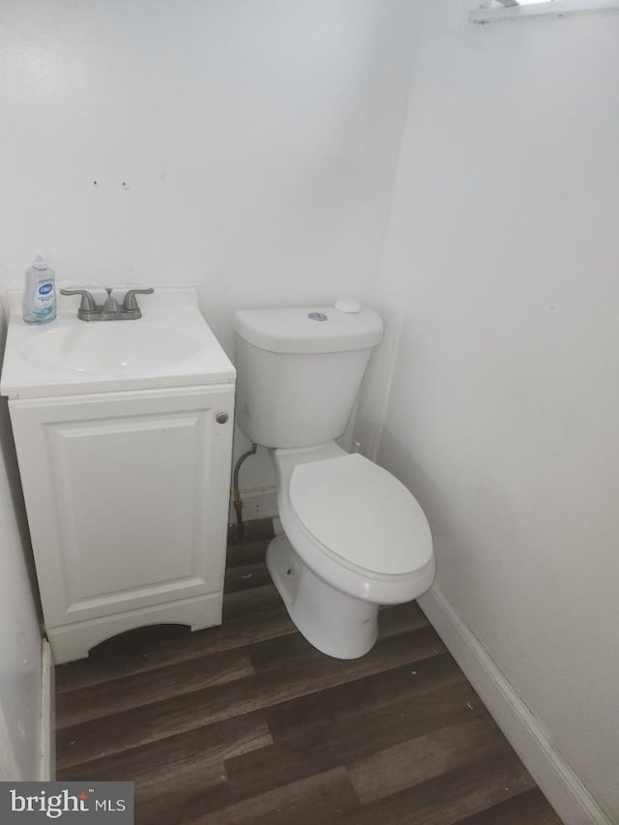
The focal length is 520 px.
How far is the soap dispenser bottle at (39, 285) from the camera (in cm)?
124.4
